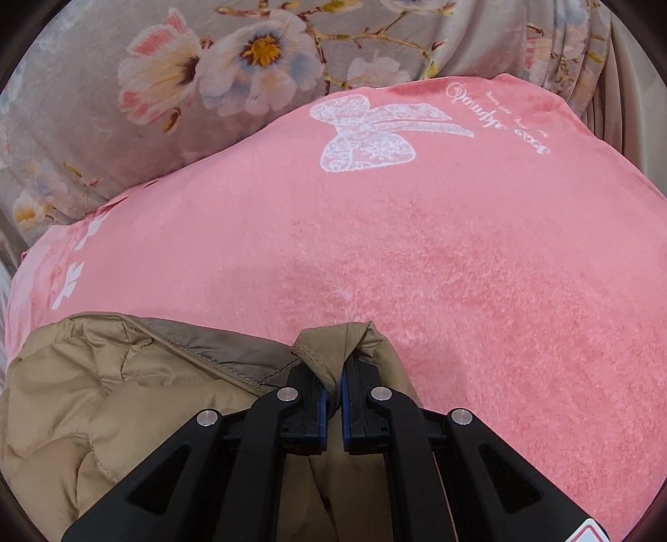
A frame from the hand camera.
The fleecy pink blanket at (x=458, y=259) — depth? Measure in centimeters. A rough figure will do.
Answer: roughly 15 cm
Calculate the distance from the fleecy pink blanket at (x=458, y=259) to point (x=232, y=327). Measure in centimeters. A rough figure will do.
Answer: roughly 15 cm
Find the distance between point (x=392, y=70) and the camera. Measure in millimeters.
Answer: roughly 374 mm
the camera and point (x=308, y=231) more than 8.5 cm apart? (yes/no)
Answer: yes
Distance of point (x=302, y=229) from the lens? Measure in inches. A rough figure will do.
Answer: roughly 8 in
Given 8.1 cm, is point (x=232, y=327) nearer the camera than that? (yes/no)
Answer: no
